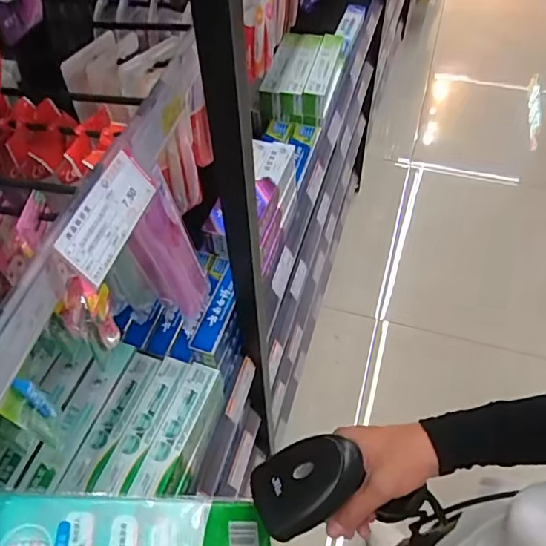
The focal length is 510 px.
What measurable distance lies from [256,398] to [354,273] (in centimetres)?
152.9

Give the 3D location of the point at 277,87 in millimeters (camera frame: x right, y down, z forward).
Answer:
(10, -369, 1022)

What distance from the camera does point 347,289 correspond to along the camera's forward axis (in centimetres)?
239.6

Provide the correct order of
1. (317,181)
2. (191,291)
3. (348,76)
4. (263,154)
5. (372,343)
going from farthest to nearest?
(372,343)
(348,76)
(317,181)
(263,154)
(191,291)

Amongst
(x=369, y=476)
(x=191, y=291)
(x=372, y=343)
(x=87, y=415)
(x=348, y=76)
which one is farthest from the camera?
(x=372, y=343)

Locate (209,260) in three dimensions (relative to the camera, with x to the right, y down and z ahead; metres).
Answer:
(-0.099, -0.020, 0.805)

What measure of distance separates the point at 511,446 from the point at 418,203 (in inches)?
68.83

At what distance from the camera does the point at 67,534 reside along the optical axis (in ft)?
1.205

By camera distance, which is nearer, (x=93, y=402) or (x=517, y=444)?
(x=517, y=444)

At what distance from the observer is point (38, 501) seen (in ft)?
1.221

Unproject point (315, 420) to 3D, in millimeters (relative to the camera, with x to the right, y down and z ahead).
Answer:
(144, 498, 1732)

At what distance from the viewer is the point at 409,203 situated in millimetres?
2104

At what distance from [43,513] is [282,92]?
85.4cm

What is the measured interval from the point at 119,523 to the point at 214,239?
1.475 feet

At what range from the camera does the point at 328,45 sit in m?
1.112

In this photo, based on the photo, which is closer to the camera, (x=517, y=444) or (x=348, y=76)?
(x=517, y=444)

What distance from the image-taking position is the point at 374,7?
4.797 ft

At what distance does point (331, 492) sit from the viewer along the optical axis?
1.323 feet

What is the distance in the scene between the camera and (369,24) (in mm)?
1392

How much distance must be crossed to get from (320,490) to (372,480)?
4.4 centimetres

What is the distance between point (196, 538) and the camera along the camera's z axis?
40.7cm

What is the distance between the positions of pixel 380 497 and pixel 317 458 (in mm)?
59

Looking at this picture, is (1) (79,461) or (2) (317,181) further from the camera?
(2) (317,181)
